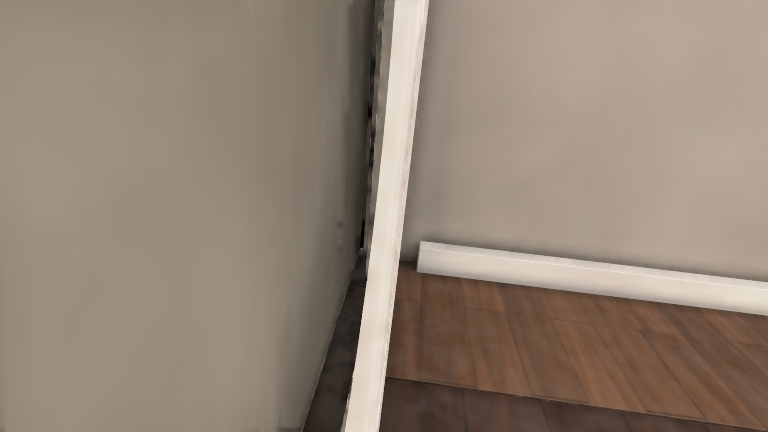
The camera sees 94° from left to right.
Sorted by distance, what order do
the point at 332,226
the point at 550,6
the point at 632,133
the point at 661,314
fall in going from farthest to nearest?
the point at 661,314 > the point at 632,133 > the point at 550,6 > the point at 332,226

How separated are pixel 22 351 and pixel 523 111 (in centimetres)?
87.2

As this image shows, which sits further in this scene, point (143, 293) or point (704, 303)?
point (704, 303)

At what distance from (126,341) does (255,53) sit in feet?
0.665

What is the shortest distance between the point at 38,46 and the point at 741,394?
1053 millimetres

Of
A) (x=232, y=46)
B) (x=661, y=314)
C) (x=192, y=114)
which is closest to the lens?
(x=192, y=114)

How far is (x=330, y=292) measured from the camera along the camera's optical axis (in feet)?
2.219

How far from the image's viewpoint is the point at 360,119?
31.38 inches

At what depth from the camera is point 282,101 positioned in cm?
32.7

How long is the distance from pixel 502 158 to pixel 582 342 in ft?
1.461

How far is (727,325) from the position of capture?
87.3 cm

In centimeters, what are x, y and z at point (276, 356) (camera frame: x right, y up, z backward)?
(-11.8, -15.4, -39.5)

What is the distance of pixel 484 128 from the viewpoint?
84.5 centimetres

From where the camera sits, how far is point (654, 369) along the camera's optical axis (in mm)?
728

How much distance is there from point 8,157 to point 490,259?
0.921 m

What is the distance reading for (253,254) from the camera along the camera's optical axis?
0.302 meters

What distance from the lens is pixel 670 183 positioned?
2.806ft

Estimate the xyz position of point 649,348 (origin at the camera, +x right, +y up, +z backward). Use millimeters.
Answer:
(574, -286, -781)

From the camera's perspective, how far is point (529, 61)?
777mm

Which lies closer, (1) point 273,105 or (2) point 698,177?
(1) point 273,105

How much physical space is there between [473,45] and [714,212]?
28.02 inches

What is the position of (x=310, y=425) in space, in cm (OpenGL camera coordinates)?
(-11.6, -33.1, -57.2)
